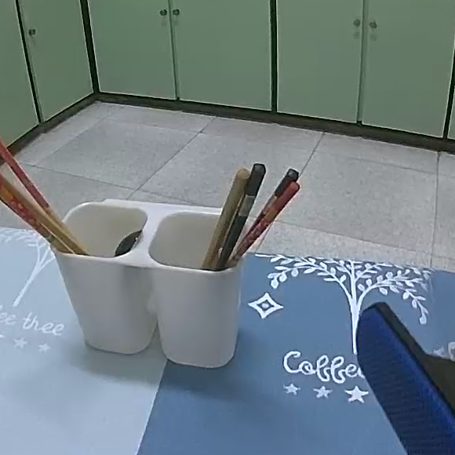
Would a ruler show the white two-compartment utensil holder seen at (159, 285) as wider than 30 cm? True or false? false
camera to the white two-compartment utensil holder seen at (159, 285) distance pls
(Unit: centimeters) About 36.1 cm from the camera.
